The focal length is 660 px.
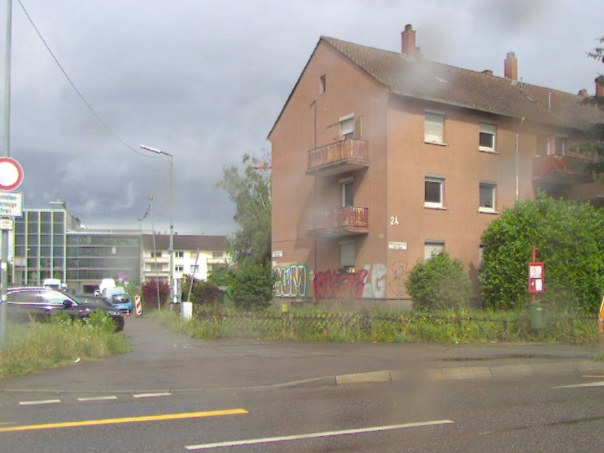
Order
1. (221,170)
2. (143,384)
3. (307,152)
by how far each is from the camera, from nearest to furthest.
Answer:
1. (143,384)
2. (307,152)
3. (221,170)

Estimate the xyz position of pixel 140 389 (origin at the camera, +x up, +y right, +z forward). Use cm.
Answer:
(-224, -233, 925)

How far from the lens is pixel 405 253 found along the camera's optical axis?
2911 cm

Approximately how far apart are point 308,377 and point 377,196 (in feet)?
64.8

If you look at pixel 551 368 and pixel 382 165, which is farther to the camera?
pixel 382 165

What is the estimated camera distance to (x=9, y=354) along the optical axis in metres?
11.3

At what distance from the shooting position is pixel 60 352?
12.0m

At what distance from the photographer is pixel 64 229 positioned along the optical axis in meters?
12.2

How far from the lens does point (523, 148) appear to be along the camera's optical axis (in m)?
33.8

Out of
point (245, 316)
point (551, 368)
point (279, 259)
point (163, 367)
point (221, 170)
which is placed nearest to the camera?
point (163, 367)

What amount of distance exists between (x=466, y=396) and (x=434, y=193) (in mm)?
25012

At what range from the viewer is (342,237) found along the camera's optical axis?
101 ft

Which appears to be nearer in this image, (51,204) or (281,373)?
(281,373)

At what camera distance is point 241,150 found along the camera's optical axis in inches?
2373

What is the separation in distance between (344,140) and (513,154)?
918 cm

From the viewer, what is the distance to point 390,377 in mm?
10457

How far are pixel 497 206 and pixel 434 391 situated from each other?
82.5 feet

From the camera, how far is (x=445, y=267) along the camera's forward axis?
82.3ft

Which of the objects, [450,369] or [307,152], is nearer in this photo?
[450,369]

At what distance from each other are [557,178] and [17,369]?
30.3 m

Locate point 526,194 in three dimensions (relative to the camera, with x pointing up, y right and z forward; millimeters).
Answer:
(1275, 9441, 29185)

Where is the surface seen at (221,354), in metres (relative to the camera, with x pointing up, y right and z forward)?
(-2.32, -1.54, 12.30)

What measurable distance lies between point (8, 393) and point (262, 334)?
8.46 m
